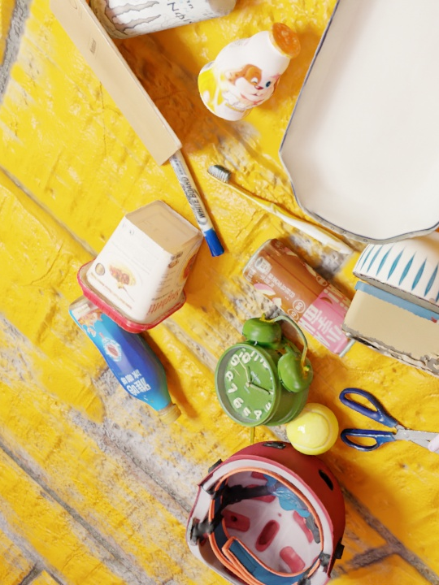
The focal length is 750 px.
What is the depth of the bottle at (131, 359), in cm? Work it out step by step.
Endpoints: (85, 297), (175, 419)
Physical size: about 21.4 cm
Apparent size = sqrt((175 - 85)^2 + (419 - 297)^2) = 152 px
Distance from the camera = focal length * physical size / apparent size = 750 * 21.4 / 152 = 105.6 cm
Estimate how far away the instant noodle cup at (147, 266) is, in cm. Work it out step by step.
Endpoints: (189, 221), (109, 316)
Physical size: about 15.1 cm
Apparent size = sqrt((189 - 109)^2 + (316 - 221)^2) = 124 px
Distance from the camera = focal length * physical size / apparent size = 750 * 15.1 / 124 = 91.3 cm
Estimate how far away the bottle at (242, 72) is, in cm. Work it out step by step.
Endpoints: (208, 110), (292, 30)
Physical size: about 11.0 cm
Apparent size = sqrt((292 - 208)^2 + (110 - 30)^2) = 116 px
Distance from the camera = focal length * physical size / apparent size = 750 * 11.0 / 116 = 71.1 cm
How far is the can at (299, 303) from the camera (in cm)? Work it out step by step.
Endpoints: (249, 258), (352, 344)
Physical size: about 14.9 cm
Apparent size = sqrt((352 - 249)^2 + (344 - 258)^2) = 134 px
Distance from the camera = focal length * physical size / apparent size = 750 * 14.9 / 134 = 83.4 cm
